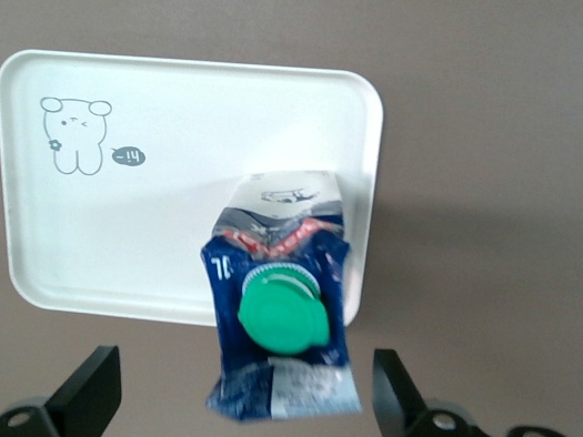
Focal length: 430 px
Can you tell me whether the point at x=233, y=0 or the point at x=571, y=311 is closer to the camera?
the point at x=233, y=0
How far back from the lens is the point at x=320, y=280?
0.191 m
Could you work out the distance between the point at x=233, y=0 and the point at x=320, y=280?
0.241 m
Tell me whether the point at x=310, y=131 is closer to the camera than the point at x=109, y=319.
yes
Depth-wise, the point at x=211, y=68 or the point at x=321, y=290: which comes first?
the point at x=321, y=290
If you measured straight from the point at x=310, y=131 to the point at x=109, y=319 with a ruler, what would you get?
0.251 m
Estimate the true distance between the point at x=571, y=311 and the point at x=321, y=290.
0.298 m
